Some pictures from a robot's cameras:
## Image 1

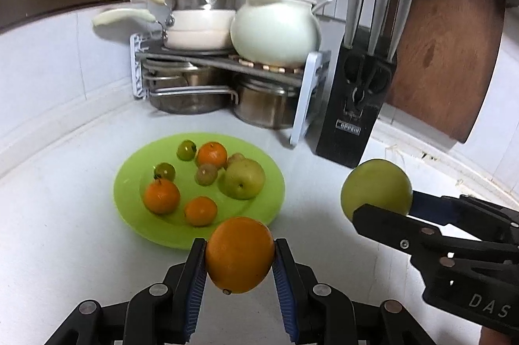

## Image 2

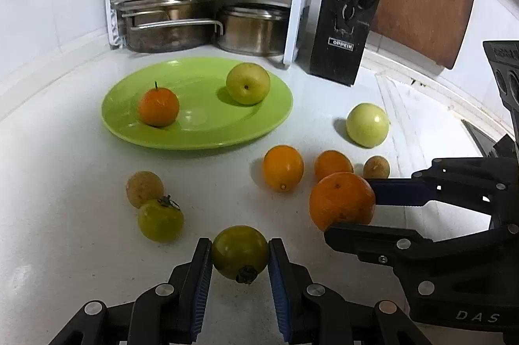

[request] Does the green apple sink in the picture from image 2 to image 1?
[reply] Yes
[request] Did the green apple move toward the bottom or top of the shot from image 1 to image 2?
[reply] Top
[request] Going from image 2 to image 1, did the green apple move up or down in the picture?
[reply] Down
